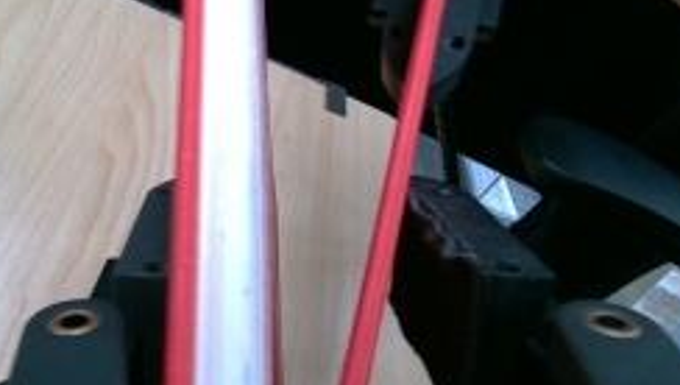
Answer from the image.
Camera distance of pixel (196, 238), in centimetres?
Approximately 6.9 centimetres.
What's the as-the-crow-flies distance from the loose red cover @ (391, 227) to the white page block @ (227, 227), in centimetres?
Estimated: 3.8 centimetres.
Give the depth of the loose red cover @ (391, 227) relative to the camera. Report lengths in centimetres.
I'd estimate 10.2 centimetres.
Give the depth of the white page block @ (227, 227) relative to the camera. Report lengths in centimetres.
7.0 centimetres or so.
